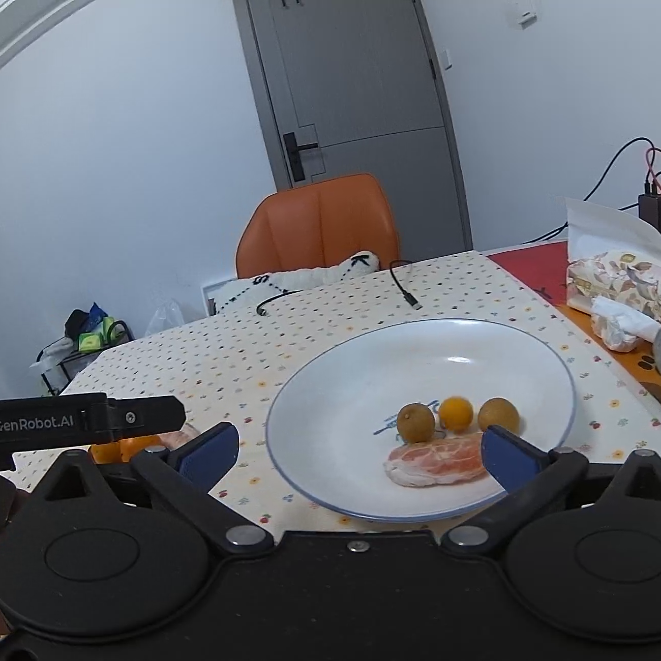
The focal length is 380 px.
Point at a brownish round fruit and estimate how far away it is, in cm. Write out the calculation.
Pixel: (416, 421)
Endpoints: (396, 423), (434, 423)
Apparent span = 434 - 396 = 38 px
Real span ≈ 2.5 cm
Distance from the camera = focal length · real span / apparent span = 380 · 2.5 / 38 = 25.0 cm
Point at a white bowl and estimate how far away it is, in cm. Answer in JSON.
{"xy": [331, 434], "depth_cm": 27.3}
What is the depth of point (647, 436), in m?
0.189
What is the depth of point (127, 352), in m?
0.566
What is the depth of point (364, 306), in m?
0.505
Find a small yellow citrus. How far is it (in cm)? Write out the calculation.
Pixel: (455, 414)
Endpoints: (440, 421), (472, 406)
Apparent span = √((472 - 440)² + (421 - 406)²) = 35 px
Real span ≈ 2.3 cm
Distance from the camera = focal length · real span / apparent span = 380 · 2.3 / 35 = 25.0 cm
